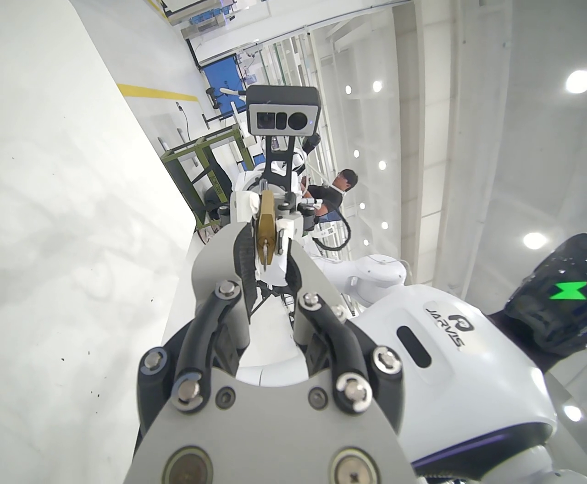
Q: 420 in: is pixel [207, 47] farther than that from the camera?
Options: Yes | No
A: No
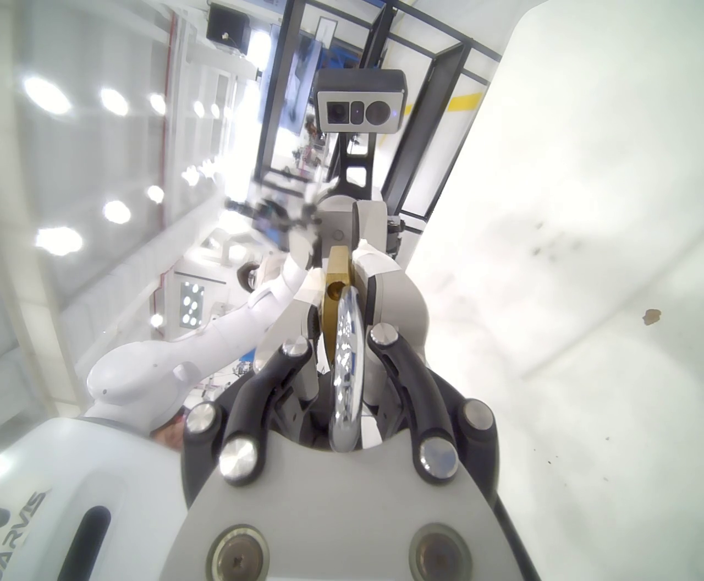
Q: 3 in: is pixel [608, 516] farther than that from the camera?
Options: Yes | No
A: Yes
